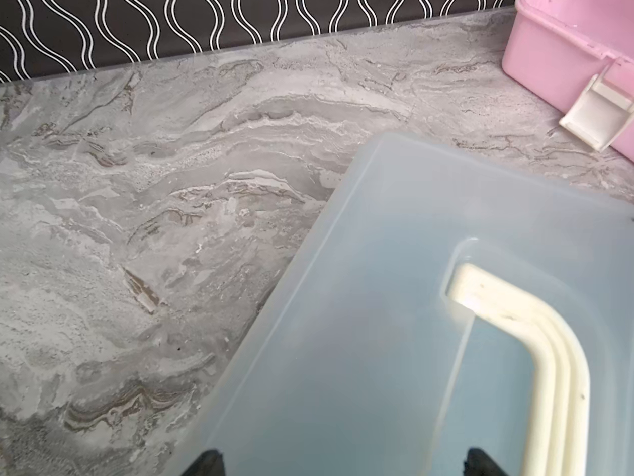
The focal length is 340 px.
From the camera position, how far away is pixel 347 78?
0.377 meters

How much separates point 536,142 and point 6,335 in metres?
0.477

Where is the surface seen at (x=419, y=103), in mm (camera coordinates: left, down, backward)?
(-111, -135, -356)

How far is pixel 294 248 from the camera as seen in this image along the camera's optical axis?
0.912 ft

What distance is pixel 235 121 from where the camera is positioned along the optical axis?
0.354 metres

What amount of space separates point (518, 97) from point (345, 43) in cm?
20.9

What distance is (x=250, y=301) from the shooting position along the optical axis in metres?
0.263

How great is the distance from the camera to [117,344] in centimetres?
25.9

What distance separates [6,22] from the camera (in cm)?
40.8

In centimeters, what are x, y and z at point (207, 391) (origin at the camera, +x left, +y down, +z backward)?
(7.3, 9.8, -23.7)

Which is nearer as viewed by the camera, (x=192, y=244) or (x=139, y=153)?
(x=192, y=244)

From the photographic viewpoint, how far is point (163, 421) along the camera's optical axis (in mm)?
233

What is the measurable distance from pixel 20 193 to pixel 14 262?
0.071m

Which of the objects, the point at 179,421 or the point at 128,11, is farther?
the point at 128,11

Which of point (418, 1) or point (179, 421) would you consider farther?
point (418, 1)

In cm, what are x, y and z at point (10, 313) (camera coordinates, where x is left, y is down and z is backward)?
(23.2, 5.4, -27.9)

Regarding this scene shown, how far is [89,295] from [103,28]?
0.320m

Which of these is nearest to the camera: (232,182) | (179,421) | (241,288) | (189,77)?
(179,421)

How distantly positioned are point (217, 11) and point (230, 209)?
27.1 cm

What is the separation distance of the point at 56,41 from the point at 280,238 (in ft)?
1.243

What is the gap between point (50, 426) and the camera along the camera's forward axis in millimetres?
239

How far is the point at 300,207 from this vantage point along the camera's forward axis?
0.296 meters

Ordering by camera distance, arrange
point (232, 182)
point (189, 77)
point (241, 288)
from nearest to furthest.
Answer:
point (241, 288) → point (232, 182) → point (189, 77)
